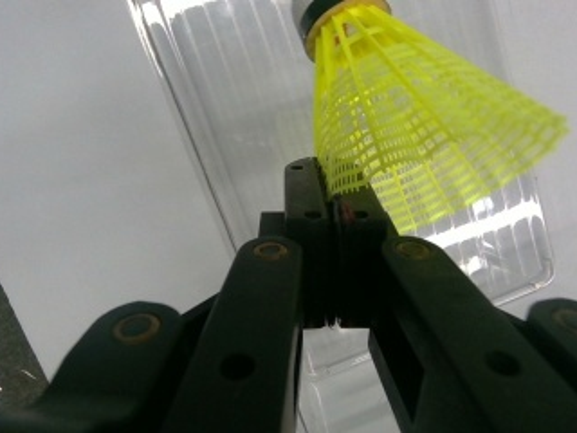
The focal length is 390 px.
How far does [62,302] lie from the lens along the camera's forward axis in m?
0.19

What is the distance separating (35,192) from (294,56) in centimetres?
13.4

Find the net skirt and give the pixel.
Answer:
[422,127]

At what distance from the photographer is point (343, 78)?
9.7 cm

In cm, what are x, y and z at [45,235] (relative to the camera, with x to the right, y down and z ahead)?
(-11.3, 0.9, 18.3)

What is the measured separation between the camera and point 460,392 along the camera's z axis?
4.9 cm

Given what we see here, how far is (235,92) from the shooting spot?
0.595 ft

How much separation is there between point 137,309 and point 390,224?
56mm

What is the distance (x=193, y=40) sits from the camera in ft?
0.58

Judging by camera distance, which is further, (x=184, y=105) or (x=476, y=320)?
(x=184, y=105)

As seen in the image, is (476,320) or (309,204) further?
(309,204)

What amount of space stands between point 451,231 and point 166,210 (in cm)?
14.5

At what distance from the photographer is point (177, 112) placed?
0.18 meters

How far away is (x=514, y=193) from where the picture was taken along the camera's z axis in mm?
204

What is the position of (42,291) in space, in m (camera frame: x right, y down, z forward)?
(-0.117, 0.036, 0.187)

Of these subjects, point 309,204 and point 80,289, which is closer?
point 309,204

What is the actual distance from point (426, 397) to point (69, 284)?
0.18 m

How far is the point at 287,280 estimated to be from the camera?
0.07 metres
